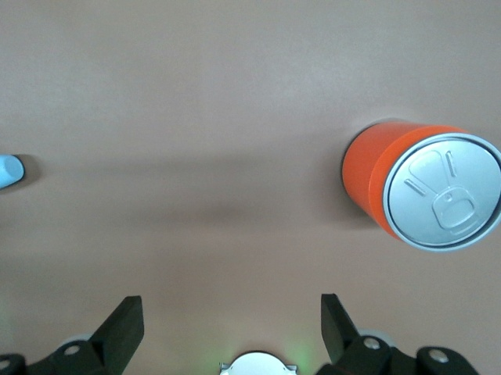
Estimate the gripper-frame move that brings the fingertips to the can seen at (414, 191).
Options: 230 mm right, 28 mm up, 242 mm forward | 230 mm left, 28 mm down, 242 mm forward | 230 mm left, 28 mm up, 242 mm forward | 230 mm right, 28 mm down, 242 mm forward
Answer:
230 mm right, 28 mm up, 242 mm forward
